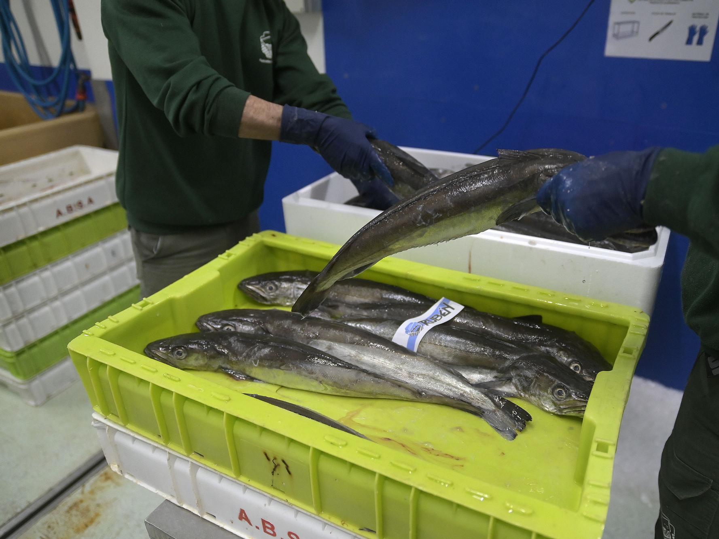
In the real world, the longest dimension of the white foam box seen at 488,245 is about 0.80 meters.
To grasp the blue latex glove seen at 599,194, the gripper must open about 0.10 meters.
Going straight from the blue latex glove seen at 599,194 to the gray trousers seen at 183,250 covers 1.10 meters.
